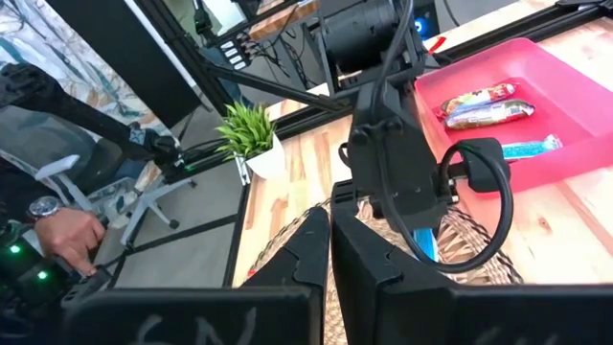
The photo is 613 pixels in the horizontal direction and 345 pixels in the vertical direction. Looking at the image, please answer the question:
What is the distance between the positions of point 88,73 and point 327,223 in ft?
10.21

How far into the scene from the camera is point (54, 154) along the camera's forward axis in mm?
1956

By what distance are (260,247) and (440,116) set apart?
1.274 feet

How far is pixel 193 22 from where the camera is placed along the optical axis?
1626 mm

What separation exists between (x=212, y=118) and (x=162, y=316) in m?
3.25

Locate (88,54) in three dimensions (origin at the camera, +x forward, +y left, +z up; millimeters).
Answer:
(2559, 1790, 961)

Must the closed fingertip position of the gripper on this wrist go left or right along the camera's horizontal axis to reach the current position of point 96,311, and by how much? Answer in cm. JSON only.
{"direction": "left", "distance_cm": 3.3}

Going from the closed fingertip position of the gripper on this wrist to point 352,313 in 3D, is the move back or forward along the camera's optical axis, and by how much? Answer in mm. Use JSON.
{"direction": "back", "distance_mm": 30}

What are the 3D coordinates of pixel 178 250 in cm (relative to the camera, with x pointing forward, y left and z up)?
(194.6, 78.7, -50.4)

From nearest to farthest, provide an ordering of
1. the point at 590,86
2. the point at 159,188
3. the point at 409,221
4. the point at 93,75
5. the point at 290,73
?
the point at 409,221, the point at 590,86, the point at 290,73, the point at 159,188, the point at 93,75

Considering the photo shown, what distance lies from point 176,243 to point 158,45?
6.278 ft

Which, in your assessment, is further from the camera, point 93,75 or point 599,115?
point 93,75

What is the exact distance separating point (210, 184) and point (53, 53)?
5.034 feet

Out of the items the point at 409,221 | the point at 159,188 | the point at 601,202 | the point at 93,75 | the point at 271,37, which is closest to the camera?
the point at 409,221

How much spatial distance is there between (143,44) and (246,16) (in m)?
1.61

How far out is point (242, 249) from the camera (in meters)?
0.55

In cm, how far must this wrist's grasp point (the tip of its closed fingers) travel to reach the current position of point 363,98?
14.3

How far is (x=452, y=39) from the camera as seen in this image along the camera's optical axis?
710 millimetres

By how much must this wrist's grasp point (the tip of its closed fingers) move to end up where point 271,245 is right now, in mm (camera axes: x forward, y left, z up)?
(416, 66, -109)

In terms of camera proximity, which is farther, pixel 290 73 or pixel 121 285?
pixel 121 285

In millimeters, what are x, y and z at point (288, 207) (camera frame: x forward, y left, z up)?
(575, 28, -69)

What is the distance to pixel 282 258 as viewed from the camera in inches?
2.72

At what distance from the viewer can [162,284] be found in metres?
1.80

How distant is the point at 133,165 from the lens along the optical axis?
6.248ft

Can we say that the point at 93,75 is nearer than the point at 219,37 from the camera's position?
No

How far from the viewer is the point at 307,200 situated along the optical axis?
565mm

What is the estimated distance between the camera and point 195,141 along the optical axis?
2901 mm
